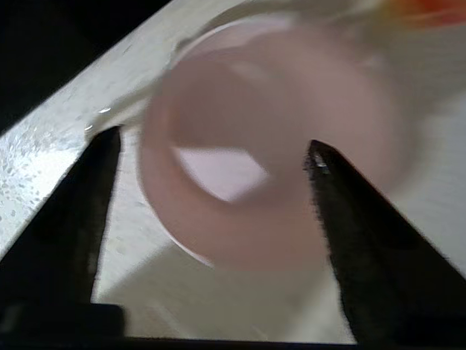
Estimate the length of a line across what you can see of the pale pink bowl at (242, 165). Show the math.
Real size ≈ 16.0 cm
Edges: (175, 241), (351, 45)
Apparent size = √((351 − 175)² + (241 − 45)²) = 263 px
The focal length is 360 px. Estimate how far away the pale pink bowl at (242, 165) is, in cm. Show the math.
Distance from the camera = focal length × real size / apparent size = 360 × 16.0 / 263 = 21.9 cm
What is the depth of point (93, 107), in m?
0.209
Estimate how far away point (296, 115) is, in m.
0.208
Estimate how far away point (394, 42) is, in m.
0.212
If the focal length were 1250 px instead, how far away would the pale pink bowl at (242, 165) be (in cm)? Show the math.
Distance from the camera = focal length × real size / apparent size = 1250 × 16.0 / 263 = 76.0 cm
